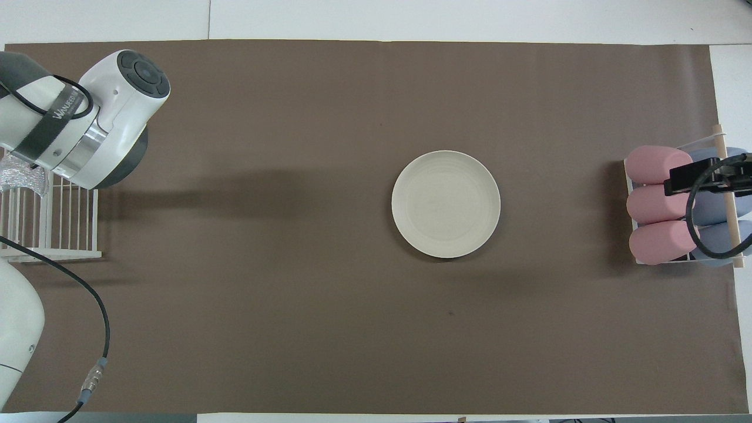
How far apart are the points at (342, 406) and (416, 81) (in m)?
0.705
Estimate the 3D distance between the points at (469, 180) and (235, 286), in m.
0.541
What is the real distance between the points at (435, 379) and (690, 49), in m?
0.916
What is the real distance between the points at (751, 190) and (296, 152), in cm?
73.4
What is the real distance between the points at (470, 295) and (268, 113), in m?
0.585
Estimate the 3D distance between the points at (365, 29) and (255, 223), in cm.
49.8
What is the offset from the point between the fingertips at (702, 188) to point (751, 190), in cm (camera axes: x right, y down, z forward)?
-2.0, 0.7, -8.9
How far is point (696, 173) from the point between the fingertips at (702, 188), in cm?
10.5
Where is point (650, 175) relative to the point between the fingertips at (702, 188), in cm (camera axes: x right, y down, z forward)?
8.7, -3.6, 22.7
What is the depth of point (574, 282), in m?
0.842
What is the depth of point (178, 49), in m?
0.897
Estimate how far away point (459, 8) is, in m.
0.914
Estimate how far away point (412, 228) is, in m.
0.848
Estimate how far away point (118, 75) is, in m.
0.480
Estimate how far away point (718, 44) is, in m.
0.901
